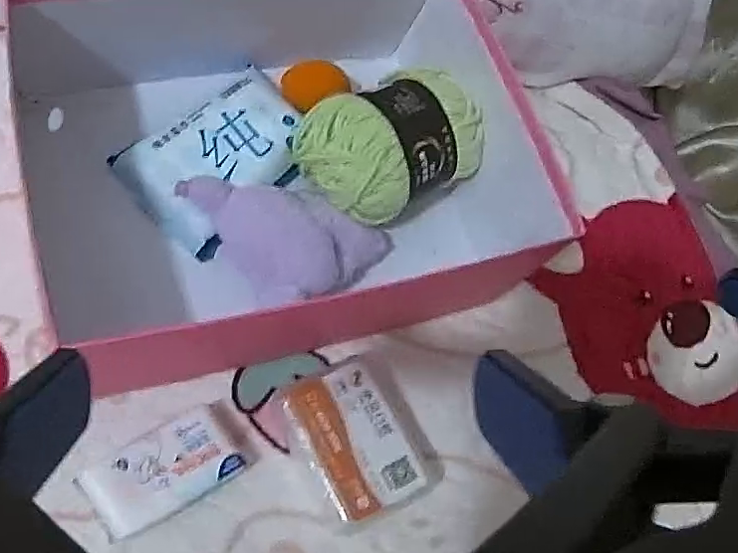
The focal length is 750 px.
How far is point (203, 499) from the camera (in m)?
0.38
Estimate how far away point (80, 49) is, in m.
0.45
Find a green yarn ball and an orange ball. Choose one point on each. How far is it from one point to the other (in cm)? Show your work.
Green yarn ball: at (391, 142), depth ≈ 43.3 cm
Orange ball: at (314, 85), depth ≈ 48.3 cm
Offset in the image plane ≈ 5.9 cm
Depth offset = 48.3 - 43.3 = 5.0 cm
Total distance = √(offset in the image plane² + depth offset²) = √(5.9² + 5.0²) = 7.7 cm
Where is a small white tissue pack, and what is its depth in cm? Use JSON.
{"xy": [167, 465], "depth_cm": 36.9}
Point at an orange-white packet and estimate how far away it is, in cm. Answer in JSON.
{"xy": [362, 446], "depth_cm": 38.4}
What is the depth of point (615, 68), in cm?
56.3
